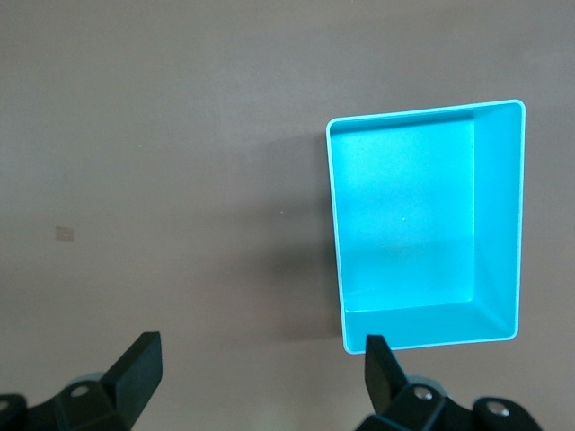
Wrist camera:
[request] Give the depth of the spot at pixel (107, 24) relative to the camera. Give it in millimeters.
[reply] The depth is 494mm.
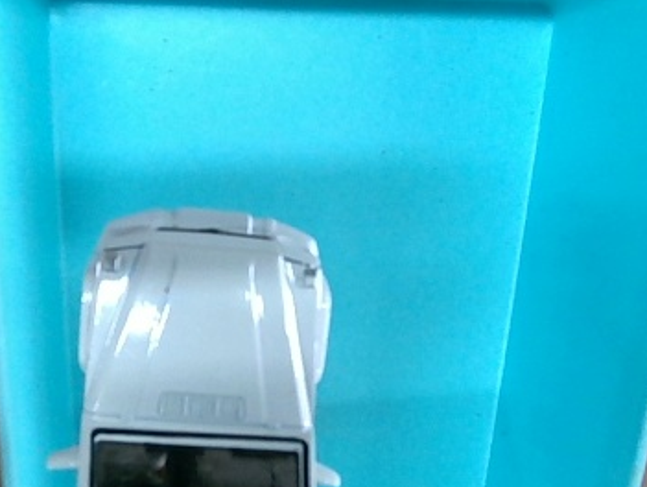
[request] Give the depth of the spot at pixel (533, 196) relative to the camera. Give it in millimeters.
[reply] The depth is 349mm.
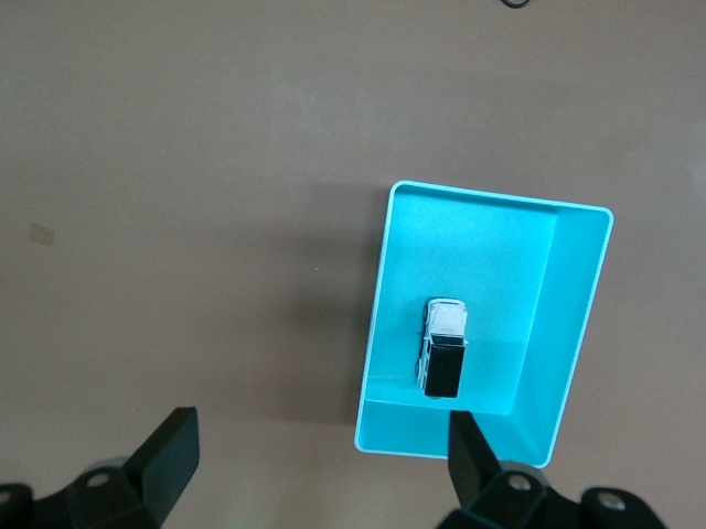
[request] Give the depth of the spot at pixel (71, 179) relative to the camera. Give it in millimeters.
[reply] The depth is 527mm.
